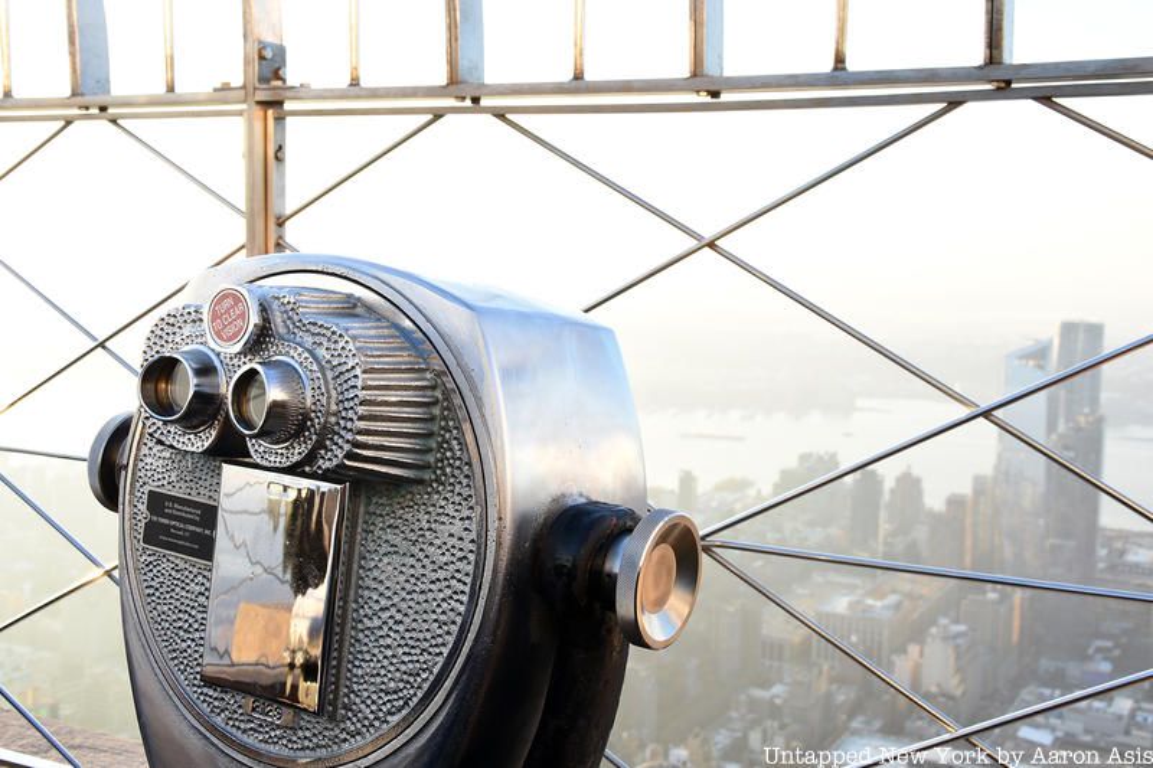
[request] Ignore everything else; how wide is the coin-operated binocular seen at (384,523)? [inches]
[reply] 23.2in
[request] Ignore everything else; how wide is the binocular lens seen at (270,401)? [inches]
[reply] 2.9in
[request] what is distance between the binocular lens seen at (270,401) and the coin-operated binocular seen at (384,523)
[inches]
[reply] 6.5in
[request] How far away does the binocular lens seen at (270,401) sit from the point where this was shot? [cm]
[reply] 175.2cm
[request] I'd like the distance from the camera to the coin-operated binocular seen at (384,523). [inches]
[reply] 71.5in
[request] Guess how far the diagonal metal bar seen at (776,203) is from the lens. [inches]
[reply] 90.8in
